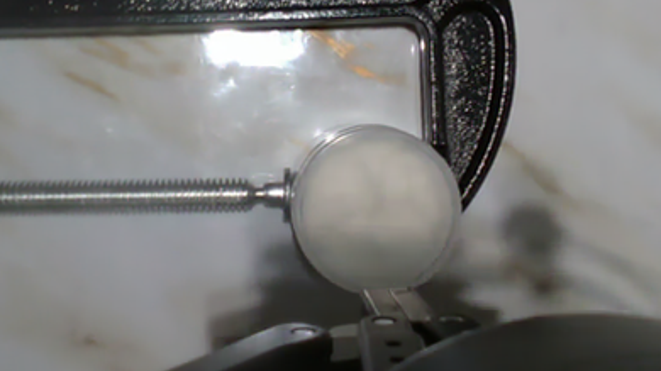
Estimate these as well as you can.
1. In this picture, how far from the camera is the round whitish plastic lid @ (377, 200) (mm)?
around 305mm
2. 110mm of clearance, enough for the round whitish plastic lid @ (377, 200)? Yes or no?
yes
